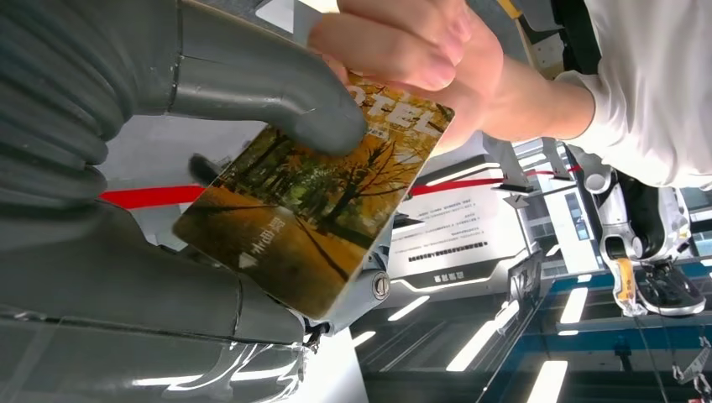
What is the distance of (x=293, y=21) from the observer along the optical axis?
4.887ft

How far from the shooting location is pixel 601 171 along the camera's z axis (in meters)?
1.469

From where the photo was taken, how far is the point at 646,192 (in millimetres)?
1473

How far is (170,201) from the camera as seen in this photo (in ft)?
2.991

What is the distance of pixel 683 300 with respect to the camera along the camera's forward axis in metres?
1.523

